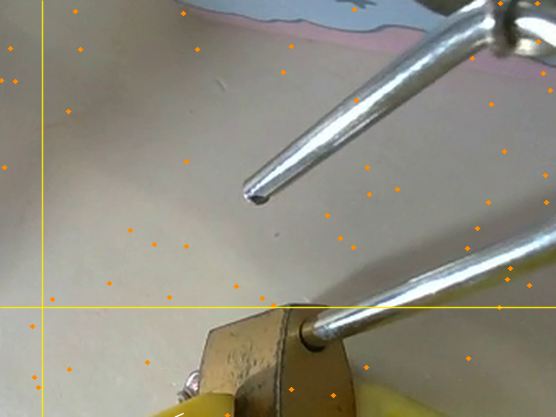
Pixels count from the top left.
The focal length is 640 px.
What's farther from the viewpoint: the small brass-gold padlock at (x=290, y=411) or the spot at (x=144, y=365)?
The spot at (x=144, y=365)

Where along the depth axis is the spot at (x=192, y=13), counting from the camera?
13.6cm

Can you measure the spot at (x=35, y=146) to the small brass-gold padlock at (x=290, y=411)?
10.6cm

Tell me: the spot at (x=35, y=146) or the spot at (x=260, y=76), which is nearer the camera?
The spot at (x=260, y=76)

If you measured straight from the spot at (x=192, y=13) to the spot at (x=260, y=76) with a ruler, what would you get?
2.5cm

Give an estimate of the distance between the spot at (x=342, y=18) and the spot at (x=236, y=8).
2.5cm

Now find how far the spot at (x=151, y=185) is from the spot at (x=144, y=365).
3.7cm

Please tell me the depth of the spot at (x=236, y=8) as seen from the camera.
11.9cm

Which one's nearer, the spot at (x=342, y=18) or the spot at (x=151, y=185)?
The spot at (x=342, y=18)

